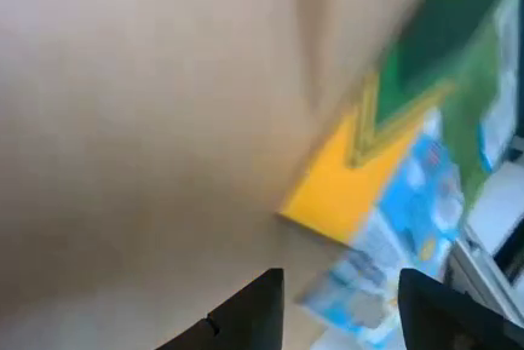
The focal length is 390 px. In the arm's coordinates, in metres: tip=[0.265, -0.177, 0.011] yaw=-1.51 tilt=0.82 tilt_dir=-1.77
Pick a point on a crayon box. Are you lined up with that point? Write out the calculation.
Crayon box: pixel (346, 181)
Where the gripper would land if it went straight down: (267, 240)
Gap right in the picture ~ 0.027 m
Gap up in the picture ~ 0.015 m
Picture right, in the arm's axes = (cos(yaw), sin(yaw)) = (cos(-1.51), sin(-1.51)) = (0.061, -0.998)
Picture up, in the arm's axes = (-sin(yaw), cos(yaw)) = (0.998, 0.061)
Move = gap right * picture right + gap up * picture up = 0.027 * (0.061, -0.998) + 0.015 * (0.998, 0.061) = (0.017, -0.026) m
Target = tip + move = (0.265, -0.177) + (0.017, -0.026) = (0.282, -0.203) m
Length of the move = sqrt(0.017**2 + (-0.026)**2) = 0.031 m
Lined up (within 0.02 m)? 0.031 >= 0.02, so no
